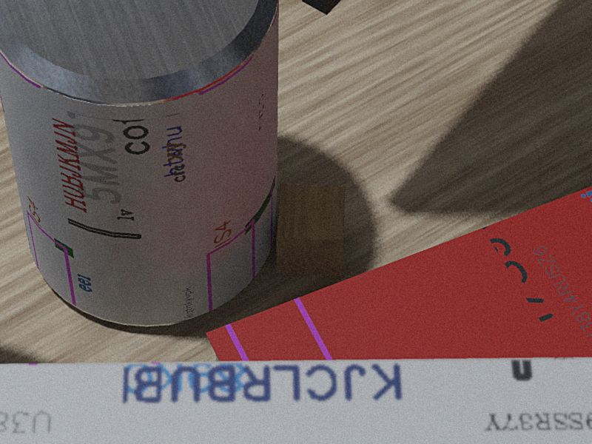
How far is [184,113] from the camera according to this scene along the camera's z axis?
435 mm

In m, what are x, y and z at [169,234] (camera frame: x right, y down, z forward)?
(-0.034, 0.003, 0.474)

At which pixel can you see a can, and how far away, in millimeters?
(143, 149), 442 millimeters

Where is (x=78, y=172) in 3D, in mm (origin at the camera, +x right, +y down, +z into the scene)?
(-55, -13, 454)

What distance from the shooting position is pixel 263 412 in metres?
0.26

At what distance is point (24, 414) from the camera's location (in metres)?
0.26

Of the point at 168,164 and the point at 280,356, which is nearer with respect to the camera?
the point at 168,164

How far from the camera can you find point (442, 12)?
58.6cm

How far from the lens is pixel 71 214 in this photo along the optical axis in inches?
18.59

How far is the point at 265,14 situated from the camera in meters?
0.44

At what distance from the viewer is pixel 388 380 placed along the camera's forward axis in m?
0.27

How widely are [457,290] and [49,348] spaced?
0.386ft

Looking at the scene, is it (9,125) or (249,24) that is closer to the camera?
(249,24)

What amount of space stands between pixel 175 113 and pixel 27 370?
17.3 cm

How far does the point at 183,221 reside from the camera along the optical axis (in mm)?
471

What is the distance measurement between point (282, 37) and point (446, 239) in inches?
3.66

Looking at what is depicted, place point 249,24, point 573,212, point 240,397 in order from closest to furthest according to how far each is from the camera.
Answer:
point 240,397, point 249,24, point 573,212

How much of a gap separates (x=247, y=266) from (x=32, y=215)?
6.3 cm
